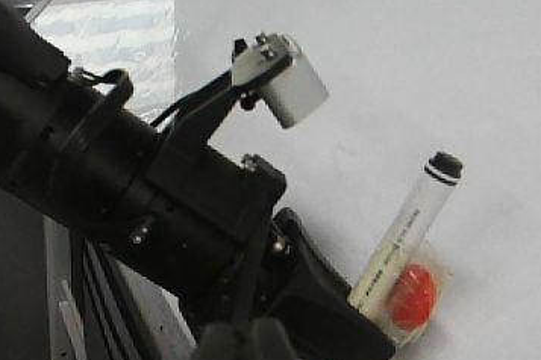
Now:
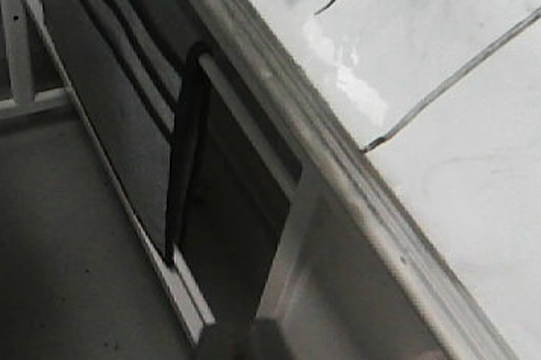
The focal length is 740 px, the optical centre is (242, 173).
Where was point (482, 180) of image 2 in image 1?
out of view
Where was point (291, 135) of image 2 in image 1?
out of view
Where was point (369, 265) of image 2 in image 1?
out of view
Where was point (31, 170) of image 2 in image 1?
out of view
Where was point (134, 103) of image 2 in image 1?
out of view
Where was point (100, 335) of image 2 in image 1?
out of view
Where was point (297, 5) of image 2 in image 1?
out of view
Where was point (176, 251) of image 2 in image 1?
out of view
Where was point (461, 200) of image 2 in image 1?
out of view
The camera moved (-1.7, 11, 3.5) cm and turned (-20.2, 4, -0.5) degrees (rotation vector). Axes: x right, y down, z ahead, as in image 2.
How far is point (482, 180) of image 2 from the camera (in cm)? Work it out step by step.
In image 1: out of view, so can't triangulate
Depth ≈ 28.4 cm
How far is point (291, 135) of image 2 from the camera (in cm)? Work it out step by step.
In image 1: out of view, so can't triangulate
Depth ≈ 33.4 cm
